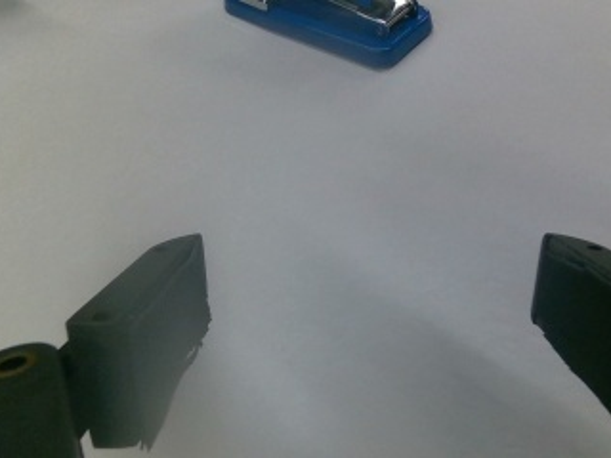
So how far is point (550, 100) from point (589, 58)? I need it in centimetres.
About 3.7 cm, straight-line.

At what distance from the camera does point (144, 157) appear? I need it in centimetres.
That's 21.0 cm.

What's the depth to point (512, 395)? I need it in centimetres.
Roughly 12.4 cm from the viewpoint.

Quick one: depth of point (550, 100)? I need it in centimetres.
18.4 cm, roughly.

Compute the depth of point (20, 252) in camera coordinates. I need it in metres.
0.191 m or so.

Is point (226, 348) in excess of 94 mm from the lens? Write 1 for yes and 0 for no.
1

